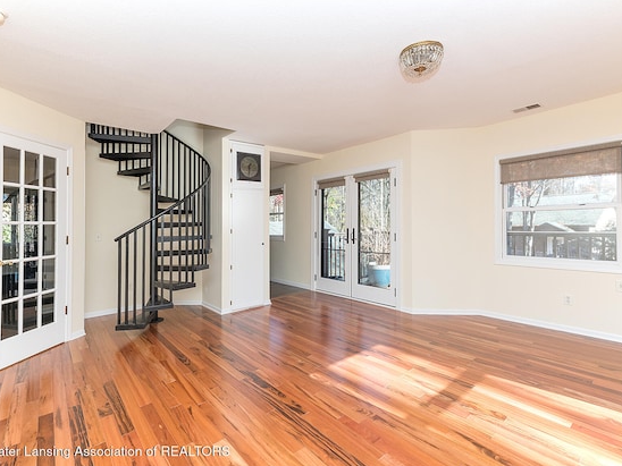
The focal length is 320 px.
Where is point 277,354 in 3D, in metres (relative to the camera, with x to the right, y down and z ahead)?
(-0.33, 1.17, 3.05)

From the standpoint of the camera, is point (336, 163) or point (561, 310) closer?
point (561, 310)

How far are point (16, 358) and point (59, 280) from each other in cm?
80

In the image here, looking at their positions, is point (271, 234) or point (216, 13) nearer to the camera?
point (216, 13)

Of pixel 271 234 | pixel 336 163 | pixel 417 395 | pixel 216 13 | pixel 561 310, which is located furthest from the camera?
pixel 271 234

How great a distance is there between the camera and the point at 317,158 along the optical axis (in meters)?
5.87

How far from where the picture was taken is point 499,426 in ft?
6.50

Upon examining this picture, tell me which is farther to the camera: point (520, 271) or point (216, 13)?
point (520, 271)

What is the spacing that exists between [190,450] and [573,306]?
4.13m

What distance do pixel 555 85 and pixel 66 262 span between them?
5254 mm

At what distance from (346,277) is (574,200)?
3234 mm

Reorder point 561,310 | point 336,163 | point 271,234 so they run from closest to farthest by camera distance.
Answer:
point 561,310
point 336,163
point 271,234

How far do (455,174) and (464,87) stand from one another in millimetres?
1631

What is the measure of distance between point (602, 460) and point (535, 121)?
353cm

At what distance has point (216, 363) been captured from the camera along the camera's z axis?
283cm

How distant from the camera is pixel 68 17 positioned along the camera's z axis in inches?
72.4

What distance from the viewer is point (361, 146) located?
522 centimetres

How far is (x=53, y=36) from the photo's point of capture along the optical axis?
6.59 feet

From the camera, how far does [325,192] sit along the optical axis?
598cm

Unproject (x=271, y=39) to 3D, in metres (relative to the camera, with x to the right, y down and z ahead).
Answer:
(-0.27, -1.32, 2.13)

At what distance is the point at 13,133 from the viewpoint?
9.10 feet

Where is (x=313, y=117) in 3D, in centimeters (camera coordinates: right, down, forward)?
(3, -138, 376)

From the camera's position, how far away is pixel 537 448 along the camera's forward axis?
1796 mm
